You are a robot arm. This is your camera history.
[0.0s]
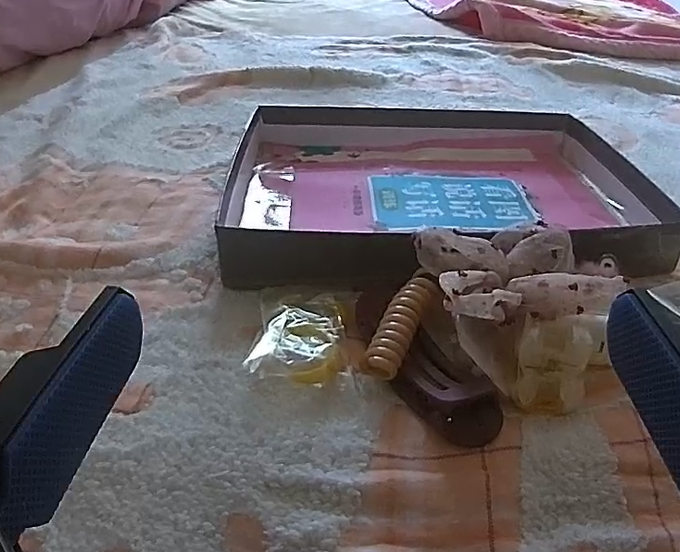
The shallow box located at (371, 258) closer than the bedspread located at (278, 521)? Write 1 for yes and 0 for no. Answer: 0
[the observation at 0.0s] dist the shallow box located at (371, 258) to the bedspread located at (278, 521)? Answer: 16.2 cm
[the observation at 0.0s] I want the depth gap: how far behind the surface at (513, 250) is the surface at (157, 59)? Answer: 43.3 cm
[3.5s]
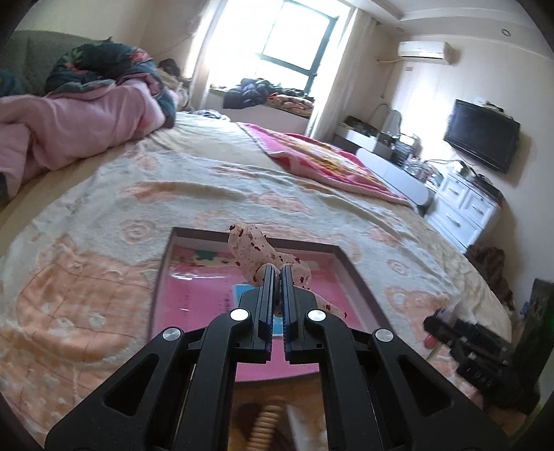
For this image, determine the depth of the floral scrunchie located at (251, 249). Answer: 15.0 cm
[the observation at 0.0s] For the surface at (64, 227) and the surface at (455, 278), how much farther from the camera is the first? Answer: 13.1 cm
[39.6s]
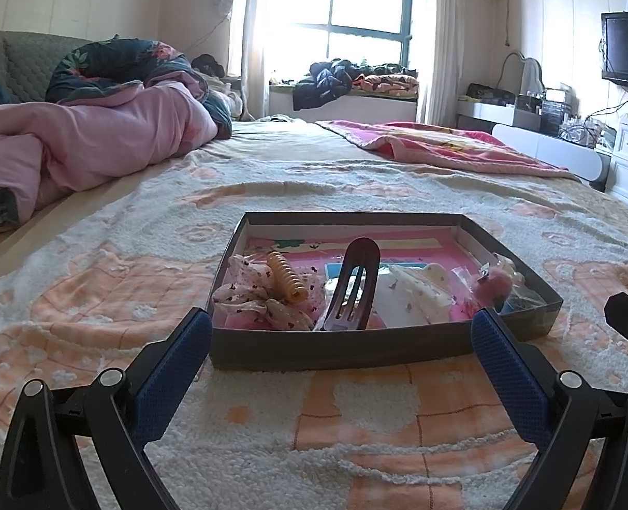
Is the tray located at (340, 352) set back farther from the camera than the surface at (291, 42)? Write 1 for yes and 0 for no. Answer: 0
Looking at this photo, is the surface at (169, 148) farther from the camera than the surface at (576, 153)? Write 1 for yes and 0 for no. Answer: 0
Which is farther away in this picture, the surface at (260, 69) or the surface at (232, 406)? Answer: the surface at (260, 69)
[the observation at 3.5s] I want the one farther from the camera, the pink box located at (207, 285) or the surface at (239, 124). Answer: the surface at (239, 124)
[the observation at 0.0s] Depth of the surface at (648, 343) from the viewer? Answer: 9.3 cm
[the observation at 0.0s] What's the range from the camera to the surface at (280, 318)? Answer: 27.9 cm
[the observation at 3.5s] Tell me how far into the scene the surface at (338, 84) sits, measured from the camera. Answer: 231.5 cm
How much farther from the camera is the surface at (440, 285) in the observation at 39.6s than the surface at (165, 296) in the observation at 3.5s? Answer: 3.6 cm
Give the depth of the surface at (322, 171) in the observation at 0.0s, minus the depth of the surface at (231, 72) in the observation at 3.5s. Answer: -193.2 cm
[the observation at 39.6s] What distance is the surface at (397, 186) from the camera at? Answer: 62.9 cm
